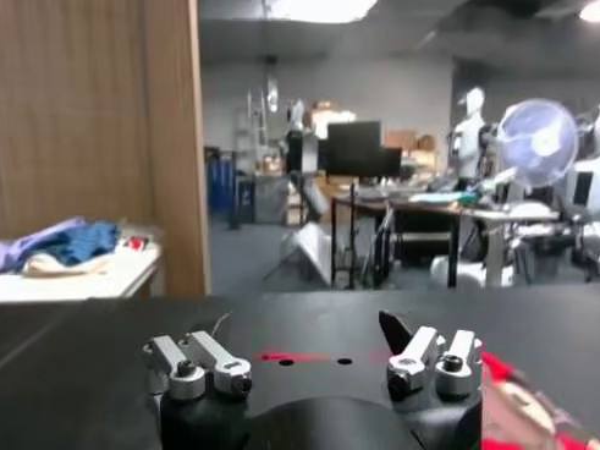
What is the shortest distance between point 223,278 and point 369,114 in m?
4.57

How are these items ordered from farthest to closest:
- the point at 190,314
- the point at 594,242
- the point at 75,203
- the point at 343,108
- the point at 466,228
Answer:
the point at 343,108 > the point at 466,228 > the point at 594,242 > the point at 75,203 > the point at 190,314

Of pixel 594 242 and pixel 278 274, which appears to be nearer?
pixel 594 242

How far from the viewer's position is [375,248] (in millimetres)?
2348

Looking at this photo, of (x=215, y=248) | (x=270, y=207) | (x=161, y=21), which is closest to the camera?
(x=161, y=21)

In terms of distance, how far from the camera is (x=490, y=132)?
2675mm

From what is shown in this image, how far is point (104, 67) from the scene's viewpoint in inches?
50.76

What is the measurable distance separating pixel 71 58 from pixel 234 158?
599.8cm

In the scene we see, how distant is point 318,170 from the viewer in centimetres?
305.0

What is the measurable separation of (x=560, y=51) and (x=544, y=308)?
715.9 cm

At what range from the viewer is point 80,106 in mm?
1282

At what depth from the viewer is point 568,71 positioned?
6212 mm

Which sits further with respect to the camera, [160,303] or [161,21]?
[161,21]

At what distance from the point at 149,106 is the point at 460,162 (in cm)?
225.4

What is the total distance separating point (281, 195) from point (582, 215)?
174.11 inches

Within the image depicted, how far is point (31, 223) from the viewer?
128.0 cm

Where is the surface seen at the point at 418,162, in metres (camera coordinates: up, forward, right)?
(0.960, 6.220, 1.809)

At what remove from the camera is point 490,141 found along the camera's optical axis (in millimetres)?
2680

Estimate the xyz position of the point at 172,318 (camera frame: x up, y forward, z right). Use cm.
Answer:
(-13.3, 56.9, -18.2)

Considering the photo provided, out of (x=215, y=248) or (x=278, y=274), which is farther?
(x=215, y=248)

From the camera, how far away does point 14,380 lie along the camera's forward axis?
40.0 centimetres

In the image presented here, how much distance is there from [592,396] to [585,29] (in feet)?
24.65

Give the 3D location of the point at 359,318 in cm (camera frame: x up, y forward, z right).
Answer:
(-13.3, 57.6, 8.5)
